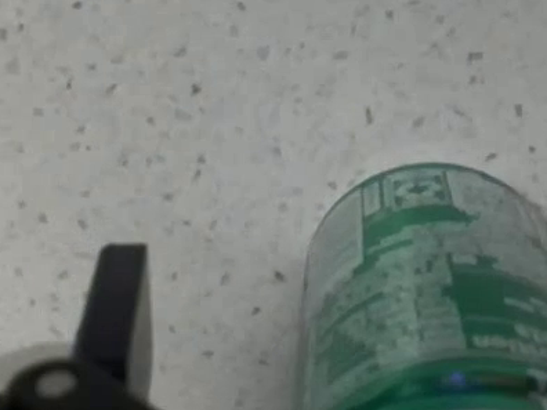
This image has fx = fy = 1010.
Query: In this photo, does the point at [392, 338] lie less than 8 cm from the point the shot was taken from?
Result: no
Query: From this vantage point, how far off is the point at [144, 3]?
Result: The point at [144, 3] sits about 22 cm away.
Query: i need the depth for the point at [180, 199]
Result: Estimated at 24 cm.
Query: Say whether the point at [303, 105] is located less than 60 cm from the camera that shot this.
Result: yes
